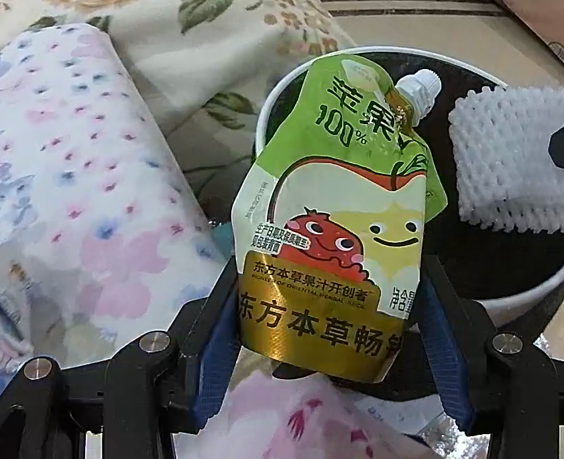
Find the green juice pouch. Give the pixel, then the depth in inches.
(337, 216), 4.3 inches
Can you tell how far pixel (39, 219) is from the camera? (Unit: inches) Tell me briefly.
It's roughly 8.4 inches from the lens.
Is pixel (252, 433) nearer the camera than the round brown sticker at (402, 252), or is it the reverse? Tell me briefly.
This image doesn't seem to have a round brown sticker in it.
